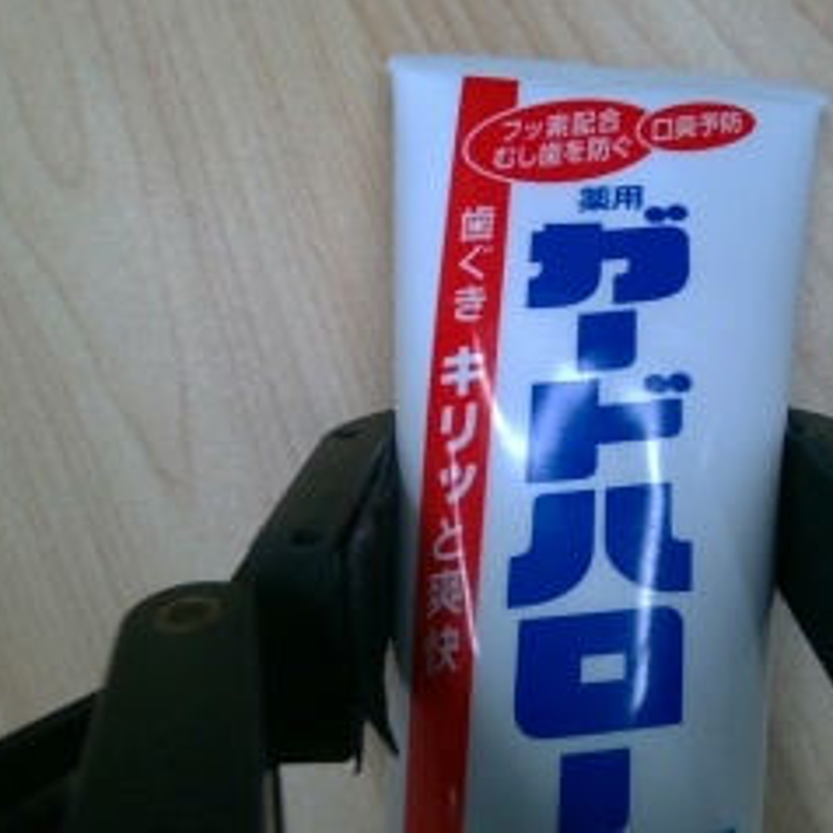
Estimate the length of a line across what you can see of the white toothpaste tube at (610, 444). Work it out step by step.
True size ≈ 4.2 cm
Edges: (397, 444), (778, 444)
Size in pixels = 778 - 397 = 381 px
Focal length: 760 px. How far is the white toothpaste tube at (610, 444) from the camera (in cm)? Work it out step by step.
Depth = focal length * true size / size in pixels = 760 * 4.2 / 381 = 8.4 cm
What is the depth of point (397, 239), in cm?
8.7
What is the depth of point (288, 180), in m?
0.11
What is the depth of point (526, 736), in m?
0.08
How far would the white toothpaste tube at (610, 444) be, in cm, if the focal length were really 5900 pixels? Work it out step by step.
Depth = focal length * true size / size in pixels = 5900 * 4.2 / 381 = 65.0 cm
